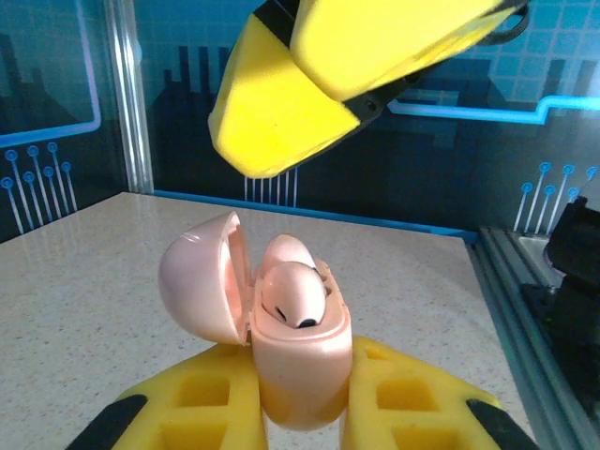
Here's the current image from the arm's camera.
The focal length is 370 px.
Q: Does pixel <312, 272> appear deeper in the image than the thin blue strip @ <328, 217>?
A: no
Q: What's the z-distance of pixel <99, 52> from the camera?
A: Approximately 69.9 centimeters.
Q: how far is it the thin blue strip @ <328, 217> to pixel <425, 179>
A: About 19.9 centimeters.
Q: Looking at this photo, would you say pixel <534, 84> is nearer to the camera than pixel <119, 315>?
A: no
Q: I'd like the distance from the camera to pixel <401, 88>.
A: It's about 15.0 centimeters away.
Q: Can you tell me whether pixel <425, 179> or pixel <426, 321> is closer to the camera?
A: Pixel <426, 321> is in front.
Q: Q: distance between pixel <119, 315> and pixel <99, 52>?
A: It's about 55.4 centimeters.
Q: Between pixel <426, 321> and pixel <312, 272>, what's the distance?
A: It comes to 39.2 centimeters.
